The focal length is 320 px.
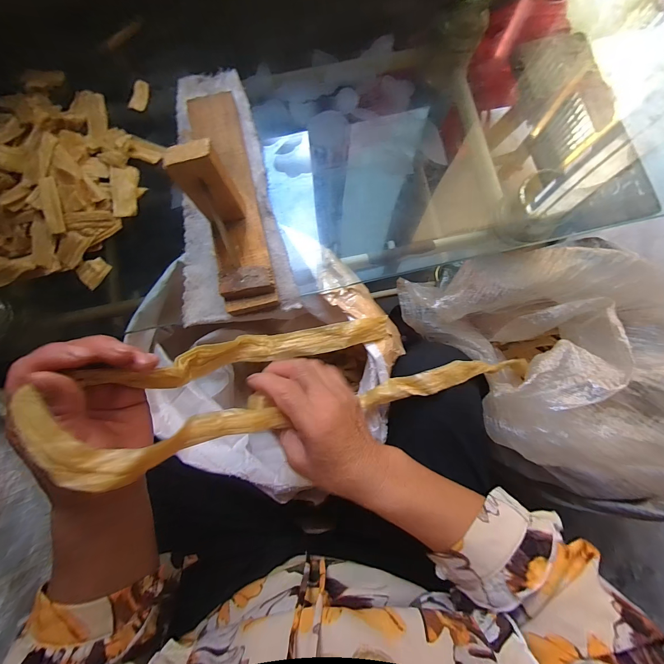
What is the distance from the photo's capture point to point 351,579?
0.33 metres

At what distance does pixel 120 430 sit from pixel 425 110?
1.601 ft

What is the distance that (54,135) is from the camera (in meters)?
0.37

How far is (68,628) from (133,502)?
0.09 metres

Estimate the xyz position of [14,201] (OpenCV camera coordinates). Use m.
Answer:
(-0.370, -0.152, 0.358)

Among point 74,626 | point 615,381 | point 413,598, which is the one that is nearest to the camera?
point 74,626

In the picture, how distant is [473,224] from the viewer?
694 millimetres

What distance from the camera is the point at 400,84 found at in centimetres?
41.5

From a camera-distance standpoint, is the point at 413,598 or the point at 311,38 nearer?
the point at 413,598

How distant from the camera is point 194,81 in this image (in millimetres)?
409

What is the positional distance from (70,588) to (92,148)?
47.0 centimetres

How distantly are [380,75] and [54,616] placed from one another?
64.6 centimetres

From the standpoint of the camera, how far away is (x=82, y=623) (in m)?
0.24

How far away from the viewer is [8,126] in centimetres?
38.5

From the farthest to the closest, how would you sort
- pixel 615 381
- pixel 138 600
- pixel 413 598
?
pixel 615 381 → pixel 413 598 → pixel 138 600

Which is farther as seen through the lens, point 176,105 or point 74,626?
point 176,105

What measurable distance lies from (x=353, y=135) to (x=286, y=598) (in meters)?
0.53

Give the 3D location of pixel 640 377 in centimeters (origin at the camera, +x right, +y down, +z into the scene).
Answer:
(36.4, 5.4, 38.4)

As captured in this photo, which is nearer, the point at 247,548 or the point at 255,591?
the point at 255,591

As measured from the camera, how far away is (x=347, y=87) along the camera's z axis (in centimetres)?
41.5

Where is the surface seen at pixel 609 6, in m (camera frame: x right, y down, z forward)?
(0.938, -1.103, 1.081)

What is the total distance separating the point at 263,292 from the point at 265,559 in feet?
1.44

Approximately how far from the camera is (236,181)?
0.36 m
